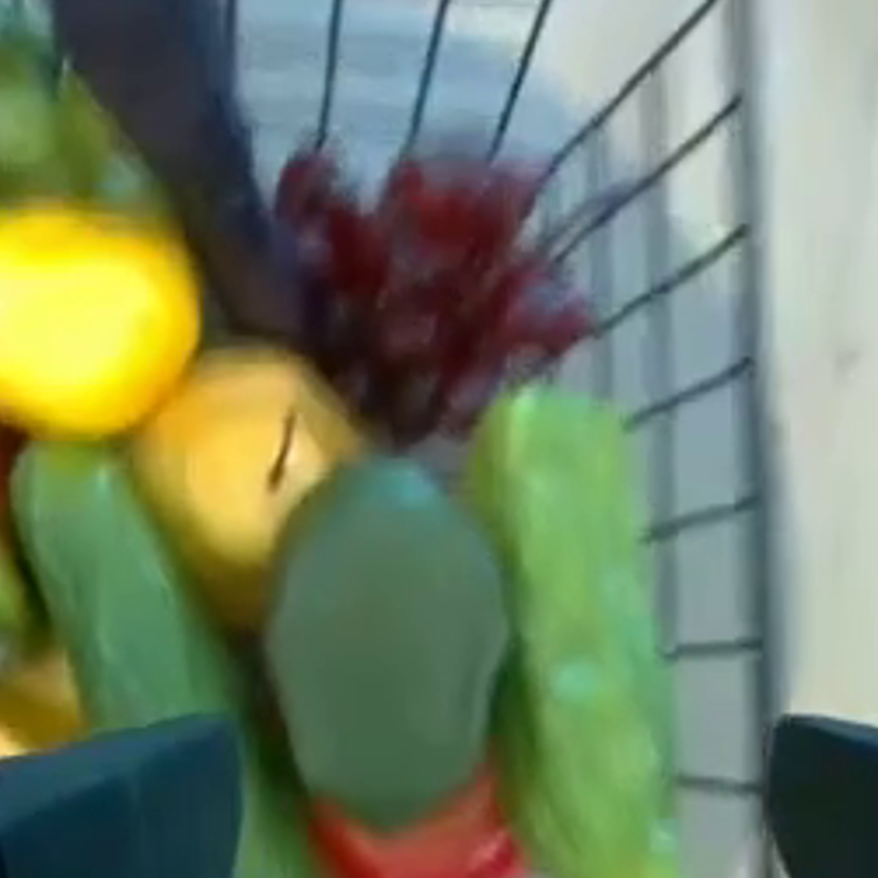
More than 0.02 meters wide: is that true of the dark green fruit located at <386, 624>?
yes

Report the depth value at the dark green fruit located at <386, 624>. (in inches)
about 9 inches

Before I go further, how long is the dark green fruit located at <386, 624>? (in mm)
about 70 millimeters

